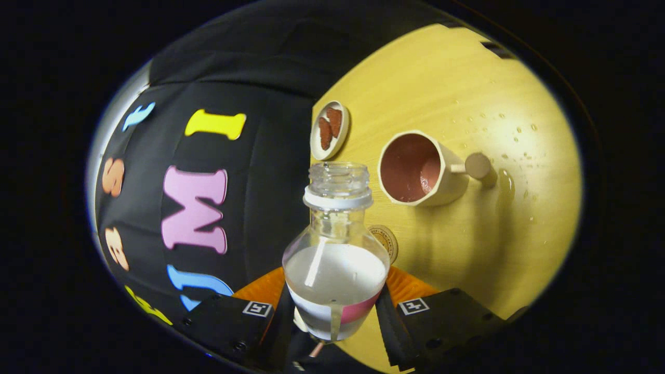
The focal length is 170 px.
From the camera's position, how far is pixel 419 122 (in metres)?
0.26

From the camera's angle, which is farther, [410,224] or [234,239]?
[234,239]

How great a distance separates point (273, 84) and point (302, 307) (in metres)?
1.09

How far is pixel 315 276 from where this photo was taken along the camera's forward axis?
78 millimetres

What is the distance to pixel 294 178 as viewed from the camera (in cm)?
70.7

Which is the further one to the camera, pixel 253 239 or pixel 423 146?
pixel 253 239

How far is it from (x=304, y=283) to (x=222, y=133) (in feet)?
2.62

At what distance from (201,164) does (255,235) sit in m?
0.40

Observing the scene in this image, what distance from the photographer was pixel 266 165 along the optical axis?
660 mm

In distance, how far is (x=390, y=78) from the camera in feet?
0.98

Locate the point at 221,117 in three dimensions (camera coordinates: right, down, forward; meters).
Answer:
(-0.553, -0.422, 0.595)

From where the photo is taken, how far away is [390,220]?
31.3 cm

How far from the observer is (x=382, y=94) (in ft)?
1.08

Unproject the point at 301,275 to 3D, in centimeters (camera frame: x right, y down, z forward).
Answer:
(-1.9, 5.0, 8.1)

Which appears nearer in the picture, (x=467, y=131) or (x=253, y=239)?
(x=467, y=131)

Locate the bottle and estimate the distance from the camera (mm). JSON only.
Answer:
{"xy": [334, 259], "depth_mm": 81}

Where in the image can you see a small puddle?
(506,184)

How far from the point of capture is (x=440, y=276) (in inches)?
8.13

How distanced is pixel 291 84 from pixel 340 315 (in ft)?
3.58

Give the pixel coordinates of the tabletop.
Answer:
(493, 104)
